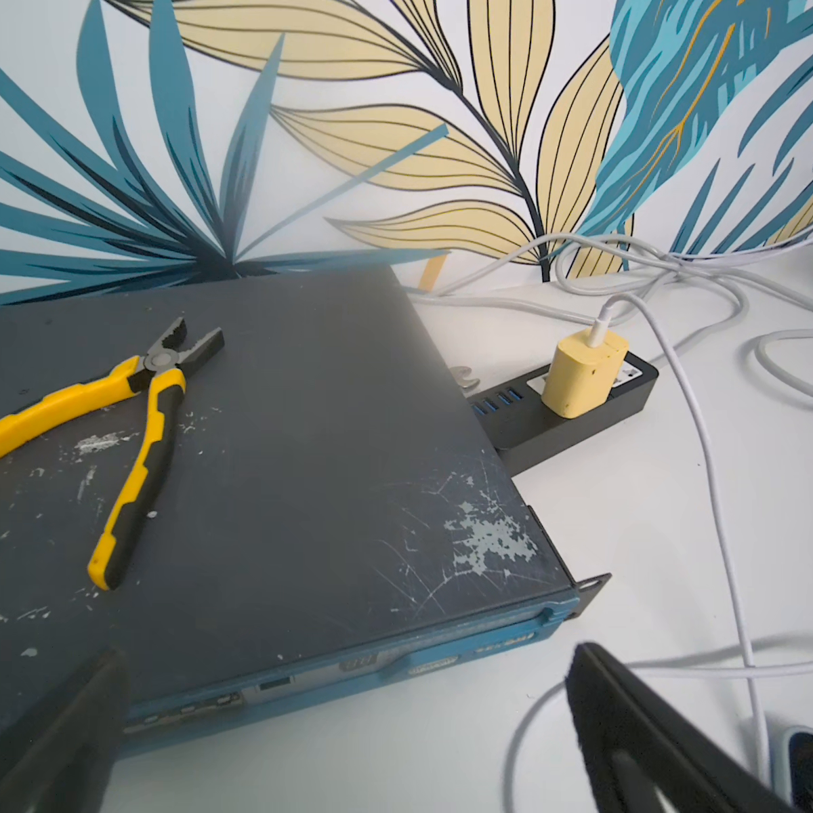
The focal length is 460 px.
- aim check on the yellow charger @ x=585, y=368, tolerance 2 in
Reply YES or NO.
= NO.
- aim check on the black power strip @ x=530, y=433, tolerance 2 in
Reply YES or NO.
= NO.
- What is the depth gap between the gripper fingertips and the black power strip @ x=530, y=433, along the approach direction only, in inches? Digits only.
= 7.4
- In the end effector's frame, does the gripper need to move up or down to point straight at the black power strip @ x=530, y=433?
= down
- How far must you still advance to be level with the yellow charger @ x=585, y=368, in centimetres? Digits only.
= 19.0
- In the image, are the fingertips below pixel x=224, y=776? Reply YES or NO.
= NO.
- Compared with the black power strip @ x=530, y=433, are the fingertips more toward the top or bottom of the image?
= Bottom.
